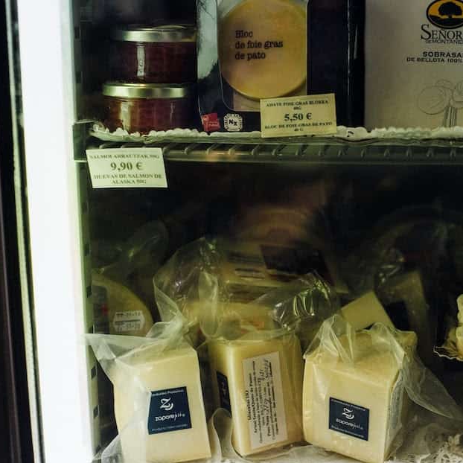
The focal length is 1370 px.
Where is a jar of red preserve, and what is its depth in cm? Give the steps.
Location: (149, 106)
Opposite edges: (106, 104), (195, 107)
Apparent size = sqrt((195 - 106)^2 + (107 - 104)^2) = 89 px
True size: about 6.6 cm
Distance from the camera = focal length * true size / apparent size = 1370 * 6.6 / 89 = 101.6 cm
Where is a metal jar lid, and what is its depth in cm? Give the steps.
Location: (147, 90)
Opposite edges: (103, 90), (192, 91)
Apparent size = sqrt((192 - 103)^2 + (91 - 90)^2) = 89 px
True size: about 6.6 cm
Distance from the camera = focal length * true size / apparent size = 1370 * 6.6 / 89 = 101.6 cm
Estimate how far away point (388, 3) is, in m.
1.02
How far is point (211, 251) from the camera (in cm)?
116.1
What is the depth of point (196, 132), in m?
1.01
